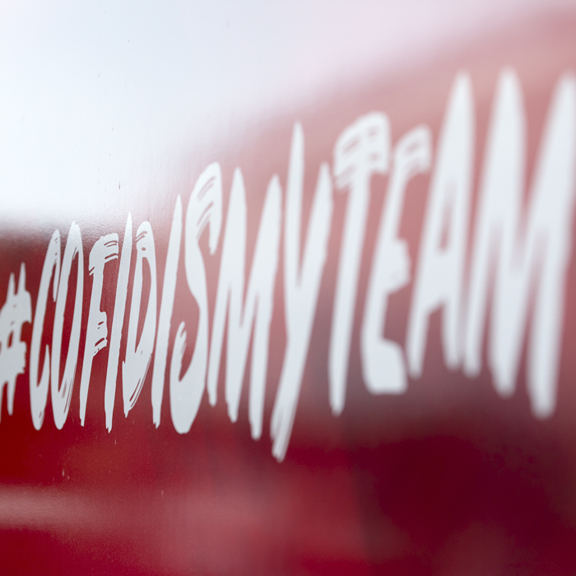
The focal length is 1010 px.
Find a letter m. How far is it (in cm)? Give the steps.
Position in the image: (250, 304)
Endpoints: (235, 420), (238, 169)
Size in the image = √((238 - 235)² + (420 - 169)²) = 251 px
True size ≈ 11.0 cm
Depth = focal length × true size / size in the image = 1010 × 11.0 / 251 = 44.3 cm
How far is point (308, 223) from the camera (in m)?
0.413
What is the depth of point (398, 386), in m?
0.378
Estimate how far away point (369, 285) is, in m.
0.388
